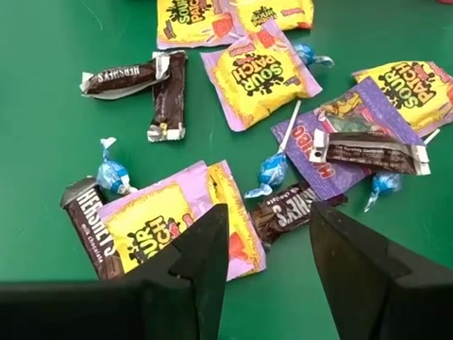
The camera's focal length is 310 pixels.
[INFO] the yellow Sour Patch packet at (260, 76) est. width: 7.3 cm
[INFO] camera-to-dark brown bar wrapper at (166, 130) distance: 23.8 cm
[INFO] 3D distance between the yellow Sour Patch packet at (260, 76) and the blue packet at (111, 176): 13.5 cm
